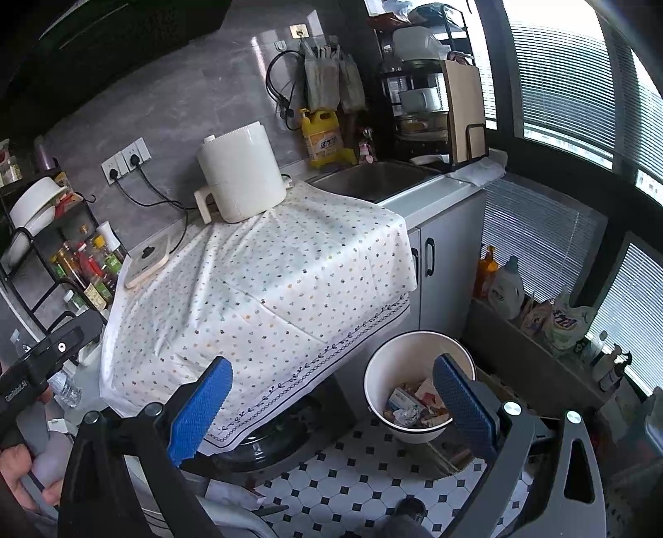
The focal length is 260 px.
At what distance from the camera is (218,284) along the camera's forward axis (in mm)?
481

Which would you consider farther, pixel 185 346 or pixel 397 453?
pixel 397 453

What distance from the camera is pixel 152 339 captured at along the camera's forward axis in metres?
0.404

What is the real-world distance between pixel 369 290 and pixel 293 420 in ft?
1.654

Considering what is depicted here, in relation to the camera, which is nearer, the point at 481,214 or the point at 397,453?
the point at 481,214

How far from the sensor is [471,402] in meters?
0.073

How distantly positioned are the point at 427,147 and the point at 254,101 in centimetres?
61.9

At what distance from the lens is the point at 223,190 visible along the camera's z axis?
2.028 ft

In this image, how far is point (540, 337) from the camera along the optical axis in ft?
2.355

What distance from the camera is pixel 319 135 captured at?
2.695 feet

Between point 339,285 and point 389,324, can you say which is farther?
point 389,324

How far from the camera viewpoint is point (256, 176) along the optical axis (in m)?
0.623

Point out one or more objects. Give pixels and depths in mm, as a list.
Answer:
- sink (373,178): 870 mm

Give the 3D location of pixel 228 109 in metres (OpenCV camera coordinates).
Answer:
(-0.353, -0.601, 0.677)

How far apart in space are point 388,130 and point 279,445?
3.983ft

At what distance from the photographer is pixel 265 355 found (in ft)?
1.541

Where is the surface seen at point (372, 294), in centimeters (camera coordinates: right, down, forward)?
(8.9, 2.5, 54.9)

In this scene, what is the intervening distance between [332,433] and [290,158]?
111.3 cm
